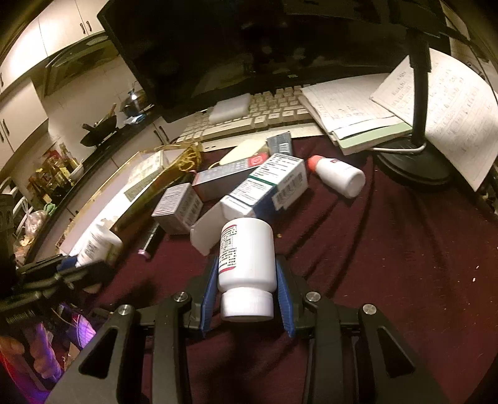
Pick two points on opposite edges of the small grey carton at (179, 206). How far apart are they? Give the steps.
Real span ≈ 5.9 cm
Opposite edges: (165, 232), (192, 186)
Apparent span = √((192 − 165)² + (232 − 186)²) = 53 px
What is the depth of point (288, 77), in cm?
30.4
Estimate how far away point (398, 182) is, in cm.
14.3
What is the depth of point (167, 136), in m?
1.185
